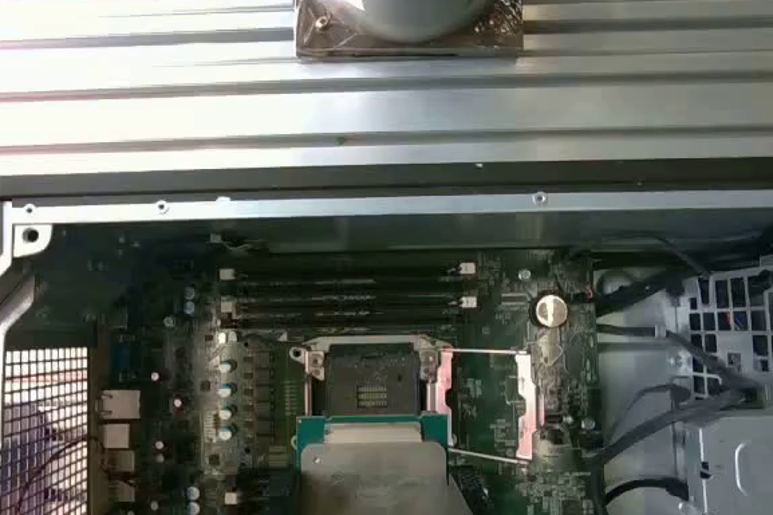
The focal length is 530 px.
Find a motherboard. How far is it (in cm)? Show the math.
Location: (235, 345)
Opposite edges: (112, 386), (599, 401)
Size in the image = √((599 - 112)² + (401 - 386)²) = 487 px
Real size ≈ 30.0 cm
Distance = focal length · real size / size in the image = 530 · 30.0 / 487 = 32.6 cm
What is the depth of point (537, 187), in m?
0.193
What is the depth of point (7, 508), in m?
0.223
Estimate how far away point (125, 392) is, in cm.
31.0
